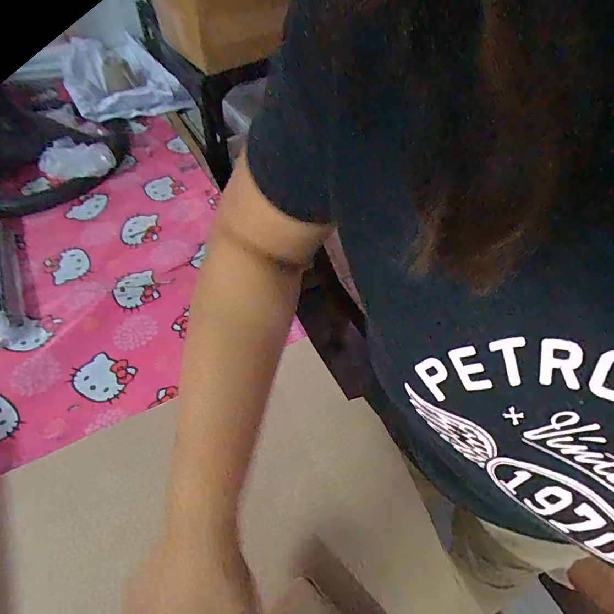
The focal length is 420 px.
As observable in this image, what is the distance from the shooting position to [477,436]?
22.8cm

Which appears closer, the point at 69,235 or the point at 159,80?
the point at 69,235

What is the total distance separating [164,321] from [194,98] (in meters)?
0.612

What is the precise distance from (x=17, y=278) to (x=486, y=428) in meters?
0.759

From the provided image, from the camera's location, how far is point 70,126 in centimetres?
91.6

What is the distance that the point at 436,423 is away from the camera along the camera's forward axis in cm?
24.4

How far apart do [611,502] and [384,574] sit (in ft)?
1.295

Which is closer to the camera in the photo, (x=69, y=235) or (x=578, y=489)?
(x=578, y=489)

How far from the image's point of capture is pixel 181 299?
693mm

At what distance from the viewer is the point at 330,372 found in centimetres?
58.6

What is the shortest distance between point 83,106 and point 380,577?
1053 mm

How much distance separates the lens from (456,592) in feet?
1.596

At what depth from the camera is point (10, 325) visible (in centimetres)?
63.6

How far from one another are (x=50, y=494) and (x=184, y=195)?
56.4 cm

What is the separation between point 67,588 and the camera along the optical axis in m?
0.465

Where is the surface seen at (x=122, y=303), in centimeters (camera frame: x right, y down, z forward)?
(-30.0, -0.5, 68.2)

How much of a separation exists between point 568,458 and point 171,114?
1.085 meters

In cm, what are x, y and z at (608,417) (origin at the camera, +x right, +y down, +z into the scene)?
(13.6, 5.0, 18.9)

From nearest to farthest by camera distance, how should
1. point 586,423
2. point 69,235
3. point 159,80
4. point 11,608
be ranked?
point 586,423, point 11,608, point 69,235, point 159,80

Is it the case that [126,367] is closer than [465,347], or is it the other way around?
[465,347]

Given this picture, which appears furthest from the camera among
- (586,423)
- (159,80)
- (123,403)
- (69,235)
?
(159,80)

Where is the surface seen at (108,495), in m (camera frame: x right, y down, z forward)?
(-0.243, 0.231, 0.511)

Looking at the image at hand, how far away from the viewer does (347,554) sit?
52.2 centimetres
